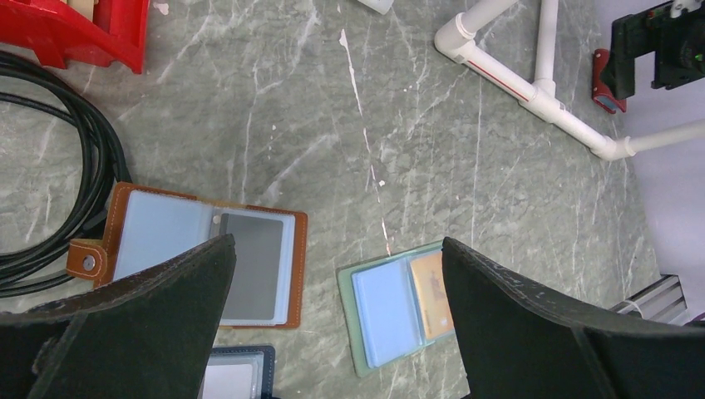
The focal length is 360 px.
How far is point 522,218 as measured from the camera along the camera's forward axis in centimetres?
49.8

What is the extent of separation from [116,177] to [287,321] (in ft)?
0.58

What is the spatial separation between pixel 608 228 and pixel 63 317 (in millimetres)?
731

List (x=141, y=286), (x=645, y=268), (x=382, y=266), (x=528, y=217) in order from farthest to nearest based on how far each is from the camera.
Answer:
(x=645, y=268), (x=528, y=217), (x=382, y=266), (x=141, y=286)

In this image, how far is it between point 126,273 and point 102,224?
4.1 centimetres

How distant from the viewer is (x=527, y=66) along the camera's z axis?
55.8cm

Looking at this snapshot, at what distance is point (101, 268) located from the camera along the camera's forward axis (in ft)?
0.71

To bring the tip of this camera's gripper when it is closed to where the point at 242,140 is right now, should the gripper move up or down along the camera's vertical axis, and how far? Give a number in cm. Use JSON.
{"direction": "up", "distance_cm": 7.3}

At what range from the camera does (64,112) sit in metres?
0.26

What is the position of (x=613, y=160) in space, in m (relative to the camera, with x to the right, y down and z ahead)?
(0.476, -0.074, 0.647)

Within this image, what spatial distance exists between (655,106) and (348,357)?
2.498 ft

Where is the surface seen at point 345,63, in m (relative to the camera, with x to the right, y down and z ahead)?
(-0.007, -0.151, 0.391)

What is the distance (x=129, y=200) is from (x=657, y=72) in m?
0.57

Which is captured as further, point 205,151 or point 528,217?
point 528,217

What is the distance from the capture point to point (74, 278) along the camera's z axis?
0.25 metres

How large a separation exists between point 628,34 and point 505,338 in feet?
1.62

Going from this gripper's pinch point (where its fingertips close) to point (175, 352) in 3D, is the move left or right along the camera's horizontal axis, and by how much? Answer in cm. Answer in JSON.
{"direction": "left", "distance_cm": 4.3}

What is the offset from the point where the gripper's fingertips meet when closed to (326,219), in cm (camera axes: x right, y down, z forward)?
(-1.9, 0.0, 20.4)

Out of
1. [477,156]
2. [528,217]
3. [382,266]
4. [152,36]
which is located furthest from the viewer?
[528,217]

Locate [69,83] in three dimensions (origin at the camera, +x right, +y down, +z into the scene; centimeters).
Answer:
(-21.3, -8.9, 26.7)

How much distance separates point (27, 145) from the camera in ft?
0.82

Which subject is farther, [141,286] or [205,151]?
[205,151]

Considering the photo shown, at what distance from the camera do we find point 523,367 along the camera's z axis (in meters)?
0.08

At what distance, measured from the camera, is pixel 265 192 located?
328 millimetres

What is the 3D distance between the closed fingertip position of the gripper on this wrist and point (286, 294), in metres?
0.18

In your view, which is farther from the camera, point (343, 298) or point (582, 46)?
point (582, 46)

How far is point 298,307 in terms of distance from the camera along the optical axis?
324mm
